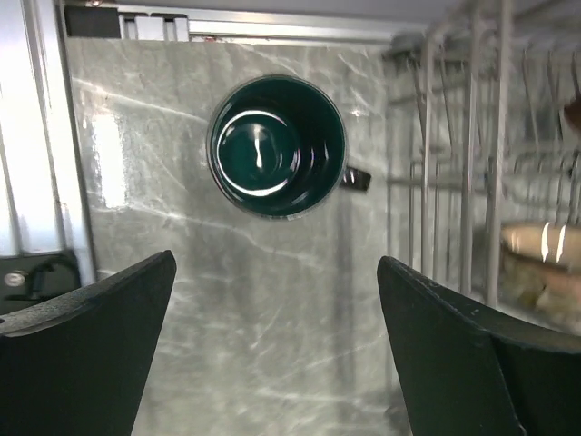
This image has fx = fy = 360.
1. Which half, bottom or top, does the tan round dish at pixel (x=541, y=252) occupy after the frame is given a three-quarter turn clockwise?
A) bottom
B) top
B
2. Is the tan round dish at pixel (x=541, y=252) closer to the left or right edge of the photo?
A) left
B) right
B
